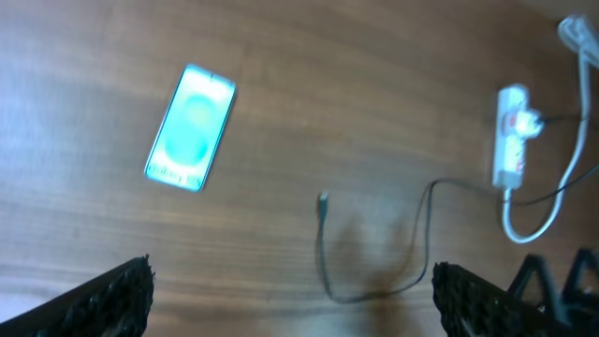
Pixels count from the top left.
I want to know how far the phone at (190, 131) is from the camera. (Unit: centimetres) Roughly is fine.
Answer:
Approx. 39 cm.
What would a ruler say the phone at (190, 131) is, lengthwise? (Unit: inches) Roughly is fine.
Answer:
Approx. 6 in.
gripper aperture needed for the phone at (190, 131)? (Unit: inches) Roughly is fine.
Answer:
Approx. 3 in.
